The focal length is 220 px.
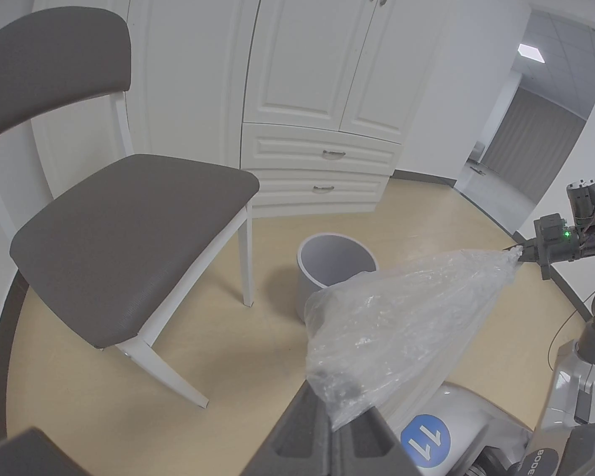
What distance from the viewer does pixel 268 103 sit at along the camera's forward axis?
73.4 cm

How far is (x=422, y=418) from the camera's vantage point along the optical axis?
26.0cm

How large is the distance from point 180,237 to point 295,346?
1.597ft

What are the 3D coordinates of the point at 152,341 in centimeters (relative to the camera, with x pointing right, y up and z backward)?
(-19.1, -12.5, -23.6)

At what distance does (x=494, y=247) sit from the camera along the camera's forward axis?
4.285 ft

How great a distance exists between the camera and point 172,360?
1.686 feet

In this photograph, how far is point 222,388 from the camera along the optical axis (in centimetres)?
48.1

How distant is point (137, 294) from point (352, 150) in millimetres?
981

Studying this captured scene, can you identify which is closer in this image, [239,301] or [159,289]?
[159,289]

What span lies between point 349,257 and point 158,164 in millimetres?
573

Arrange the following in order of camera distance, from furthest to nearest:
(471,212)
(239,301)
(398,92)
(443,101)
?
(471,212) > (443,101) > (398,92) > (239,301)

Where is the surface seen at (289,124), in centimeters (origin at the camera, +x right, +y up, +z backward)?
(-3.8, 44.0, -80.6)

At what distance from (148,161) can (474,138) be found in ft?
8.981

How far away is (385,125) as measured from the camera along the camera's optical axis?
0.916 m

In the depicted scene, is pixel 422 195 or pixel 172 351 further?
pixel 422 195

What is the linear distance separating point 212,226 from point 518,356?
1257mm

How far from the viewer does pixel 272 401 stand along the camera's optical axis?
0.471 meters

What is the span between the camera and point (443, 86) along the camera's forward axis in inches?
52.23

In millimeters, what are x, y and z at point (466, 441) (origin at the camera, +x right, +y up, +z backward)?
(291, -361, -208)

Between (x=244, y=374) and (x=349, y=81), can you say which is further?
(x=349, y=81)

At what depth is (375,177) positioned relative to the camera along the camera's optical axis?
110.9 cm

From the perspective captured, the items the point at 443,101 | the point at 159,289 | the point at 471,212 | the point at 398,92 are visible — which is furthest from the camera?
the point at 471,212

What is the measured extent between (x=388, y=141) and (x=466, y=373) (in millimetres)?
1078
